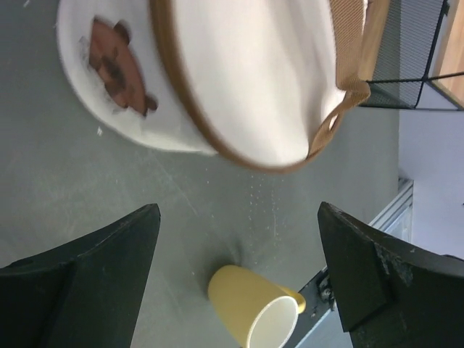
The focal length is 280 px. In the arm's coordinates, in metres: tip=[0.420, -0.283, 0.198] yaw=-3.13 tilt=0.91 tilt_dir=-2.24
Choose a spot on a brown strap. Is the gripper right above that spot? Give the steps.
Brown strap: pixel (346, 11)
Where the gripper would land: (130, 165)
Gap right in the picture: about 0.070 m
Gap up in the picture: about 0.106 m
Picture right, in the arm's axes = (cos(yaw), sin(yaw)) = (cos(-3.13), sin(-3.13)) = (-1.000, -0.012)
Picture up, in the arm's axes = (-sin(yaw), cos(yaw)) = (0.012, -1.000)
Move = gap right * picture right + gap up * picture up = 0.070 * (-1.000, -0.012) + 0.106 * (0.012, -1.000) = (-0.069, -0.107) m
New position = tip + move = (0.420, -0.283) + (-0.069, -0.107) = (0.351, -0.390) m
Length of the move = sqrt((-0.069)^2 + (-0.107)^2) = 0.127 m
Lined up (within 0.02 m)? 0.127 >= 0.02, so no
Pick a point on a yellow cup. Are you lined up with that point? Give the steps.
Yellow cup: pixel (258, 311)
Where the gripper would land: (130, 165)
Gap right in the picture: about 0.096 m
Gap up in the picture: about -0.162 m
Picture right, in the arm's axes = (cos(yaw), sin(yaw)) = (cos(-3.13), sin(-3.13)) = (-1.000, -0.012)
Picture up, in the arm's axes = (-sin(yaw), cos(yaw)) = (0.012, -1.000)
Move = gap right * picture right + gap up * picture up = 0.096 * (-1.000, -0.012) + (-0.162) * (0.012, -1.000) = (-0.098, 0.161) m
New position = tip + move = (0.420, -0.283) + (-0.098, 0.161) = (0.322, -0.122) m
Length of the move = sqrt((-0.098)^2 + 0.161^2) = 0.188 m
Lined up (within 0.02 m)? 0.188 >= 0.02, so no
